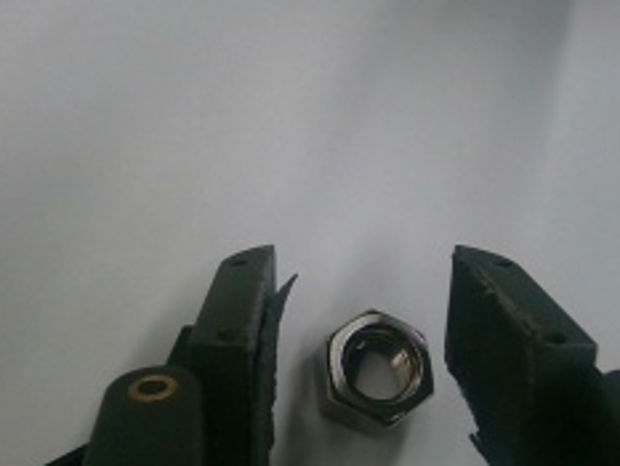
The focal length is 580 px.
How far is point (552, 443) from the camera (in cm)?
7.4
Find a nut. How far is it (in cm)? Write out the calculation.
Position in the image: (373, 334)
Endpoints: (326, 411), (418, 334)
Span in pixels = √((418 - 326)² + (411 - 334)²) = 120 px
Real span ≈ 2.3 cm
Distance = focal length × real span / span in pixels = 580 × 2.3 / 120 = 11.1 cm
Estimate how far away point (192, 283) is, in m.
0.123
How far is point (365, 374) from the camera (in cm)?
11.8
